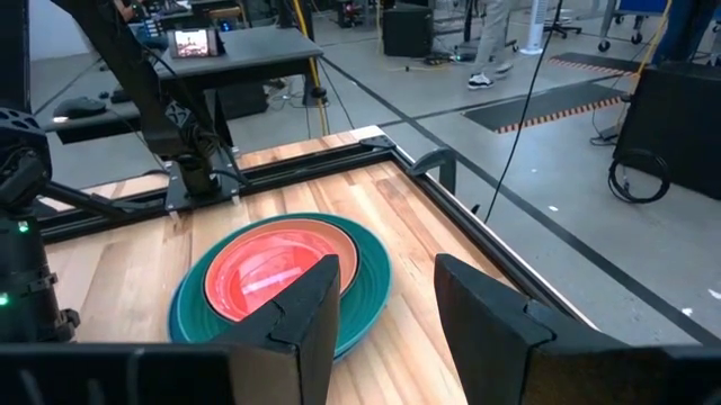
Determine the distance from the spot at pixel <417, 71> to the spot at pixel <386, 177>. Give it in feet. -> Around 11.5ft, point to point.
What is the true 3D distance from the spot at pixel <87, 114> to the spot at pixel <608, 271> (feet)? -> About 6.1ft.
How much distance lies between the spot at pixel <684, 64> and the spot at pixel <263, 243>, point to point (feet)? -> About 7.7ft.
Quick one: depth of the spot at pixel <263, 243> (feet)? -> The camera is 1.6ft from the spot at pixel <263, 243>.
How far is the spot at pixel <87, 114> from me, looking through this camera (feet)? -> 3.0ft.
